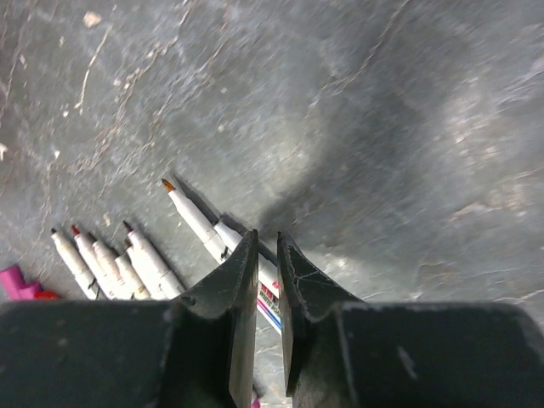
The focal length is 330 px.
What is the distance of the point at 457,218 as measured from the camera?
0.12 m

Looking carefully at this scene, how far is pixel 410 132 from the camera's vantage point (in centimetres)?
11.7

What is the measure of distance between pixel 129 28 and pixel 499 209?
161 mm

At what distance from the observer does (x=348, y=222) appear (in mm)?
138

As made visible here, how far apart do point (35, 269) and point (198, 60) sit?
0.20m

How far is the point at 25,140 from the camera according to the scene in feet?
0.61

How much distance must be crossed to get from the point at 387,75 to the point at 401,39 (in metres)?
0.01

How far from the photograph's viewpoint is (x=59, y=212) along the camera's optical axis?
0.658 feet

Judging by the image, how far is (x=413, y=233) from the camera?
13.0 centimetres

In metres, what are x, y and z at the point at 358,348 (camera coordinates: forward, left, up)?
(0.035, -0.009, -0.015)

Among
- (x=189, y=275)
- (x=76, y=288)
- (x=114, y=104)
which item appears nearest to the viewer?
(x=114, y=104)

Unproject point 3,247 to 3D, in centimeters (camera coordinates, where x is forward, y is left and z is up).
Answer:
(23.8, 19.5, -3.1)

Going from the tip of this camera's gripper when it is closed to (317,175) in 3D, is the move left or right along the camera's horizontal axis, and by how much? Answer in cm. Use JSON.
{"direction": "right", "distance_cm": 2.0}

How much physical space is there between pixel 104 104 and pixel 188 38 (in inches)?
2.23

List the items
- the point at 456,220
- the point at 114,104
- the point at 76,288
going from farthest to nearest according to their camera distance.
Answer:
the point at 76,288 > the point at 114,104 > the point at 456,220

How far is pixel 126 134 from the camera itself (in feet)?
0.53

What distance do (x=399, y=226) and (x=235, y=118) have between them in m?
0.08

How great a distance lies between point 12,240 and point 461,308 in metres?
0.28

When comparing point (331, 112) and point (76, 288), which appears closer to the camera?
point (331, 112)

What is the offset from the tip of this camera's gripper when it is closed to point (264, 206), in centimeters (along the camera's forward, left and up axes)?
(-0.1, 0.1, 1.6)

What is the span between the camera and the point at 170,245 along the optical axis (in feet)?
0.58

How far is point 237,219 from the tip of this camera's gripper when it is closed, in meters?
0.02

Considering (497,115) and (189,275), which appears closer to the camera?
(497,115)

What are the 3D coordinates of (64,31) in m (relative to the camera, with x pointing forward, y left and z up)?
(0.150, 0.095, 0.080)

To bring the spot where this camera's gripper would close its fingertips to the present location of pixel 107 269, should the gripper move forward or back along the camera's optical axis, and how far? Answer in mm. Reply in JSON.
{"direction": "forward", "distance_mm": 43}

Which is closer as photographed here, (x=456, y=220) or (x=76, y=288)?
(x=456, y=220)

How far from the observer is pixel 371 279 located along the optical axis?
0.472ft
